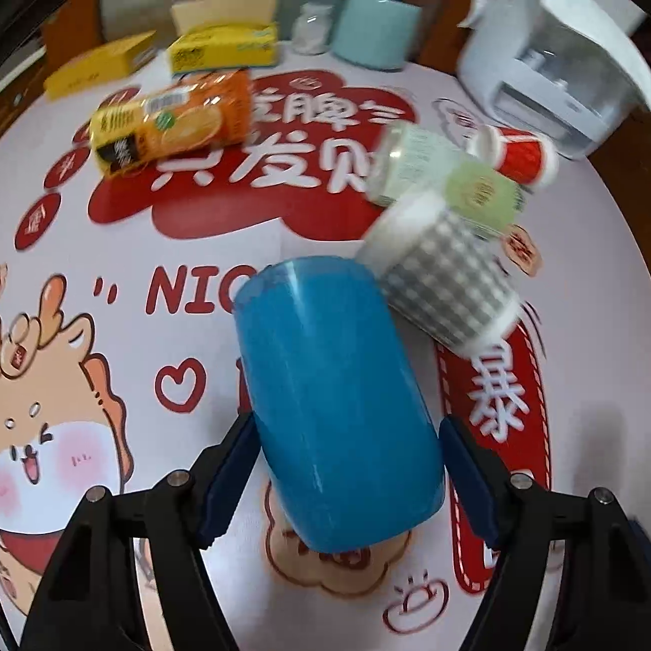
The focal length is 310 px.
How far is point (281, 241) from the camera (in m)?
0.188
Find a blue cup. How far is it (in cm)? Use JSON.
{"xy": [346, 432], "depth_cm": 9.3}
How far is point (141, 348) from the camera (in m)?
0.147
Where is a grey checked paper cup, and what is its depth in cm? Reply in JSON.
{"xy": [432, 270], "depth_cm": 13.2}
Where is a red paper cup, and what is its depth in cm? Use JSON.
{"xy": [524, 156], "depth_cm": 22.9}
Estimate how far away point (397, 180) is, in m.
0.169
